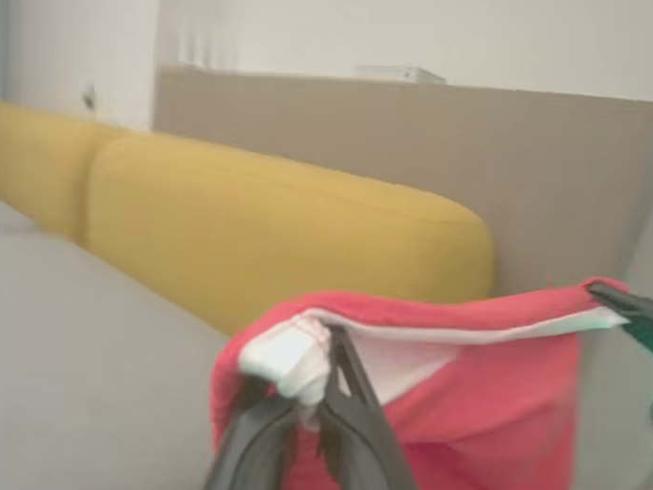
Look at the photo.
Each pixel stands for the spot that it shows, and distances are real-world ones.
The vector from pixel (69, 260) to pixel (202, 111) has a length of 0.58 m.
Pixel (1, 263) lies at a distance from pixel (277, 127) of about 0.77 m.
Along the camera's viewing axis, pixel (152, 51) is 1.57 m out.
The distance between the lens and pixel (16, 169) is 1.55 m.
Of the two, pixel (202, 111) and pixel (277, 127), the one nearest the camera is pixel (277, 127).
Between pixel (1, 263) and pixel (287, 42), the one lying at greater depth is pixel (287, 42).
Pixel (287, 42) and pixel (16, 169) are 1.01 m apart.
